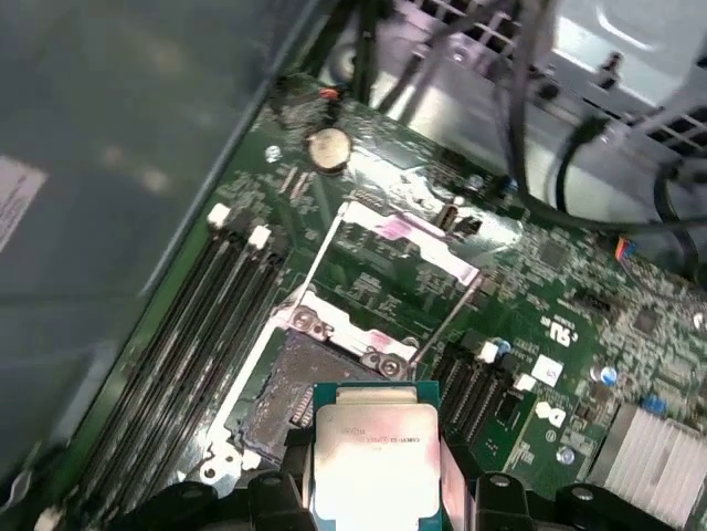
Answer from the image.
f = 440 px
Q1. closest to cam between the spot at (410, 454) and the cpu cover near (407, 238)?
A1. spot at (410, 454)

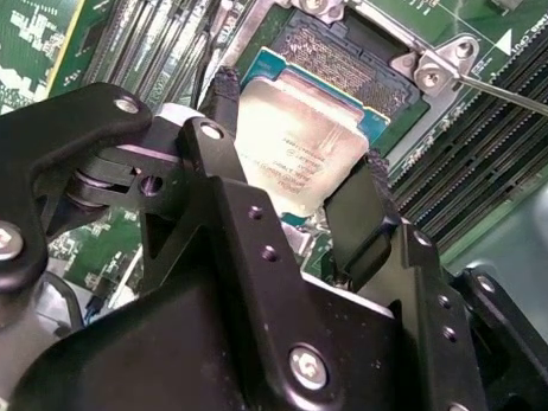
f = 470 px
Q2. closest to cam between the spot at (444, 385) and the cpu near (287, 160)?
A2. spot at (444, 385)

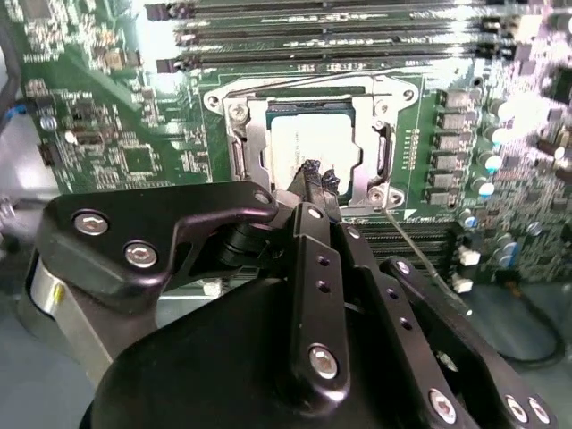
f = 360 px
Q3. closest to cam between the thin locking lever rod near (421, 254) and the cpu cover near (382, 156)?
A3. cpu cover

